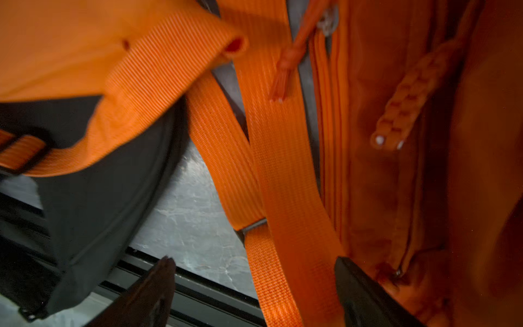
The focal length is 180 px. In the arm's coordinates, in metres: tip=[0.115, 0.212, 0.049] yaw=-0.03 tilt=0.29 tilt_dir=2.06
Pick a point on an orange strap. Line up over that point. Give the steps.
Orange strap: pixel (283, 169)
Where the gripper would land: (262, 239)
Offset right in the image ≈ 0.012 m
Offset up in the image ≈ 0.043 m
Image right, in the arm's axes = (cos(yaw), sin(yaw)) = (cos(-0.03), sin(-0.03)) = (1.000, -0.030)
Image up, in the arm's axes = (-sin(yaw), cos(yaw)) = (0.030, 1.000)
Move = offset right * image right + offset up * image up = 0.012 * (1.000, -0.030) + 0.043 * (0.030, 1.000) = (0.013, 0.043) m
New position = tip + move = (0.115, 0.212) + (0.013, 0.043) = (0.128, 0.255) m
Distance to move = sqrt(0.013^2 + 0.043^2) = 0.045 m
Already lined up (within 0.02 m)? 0.045 >= 0.02, so no
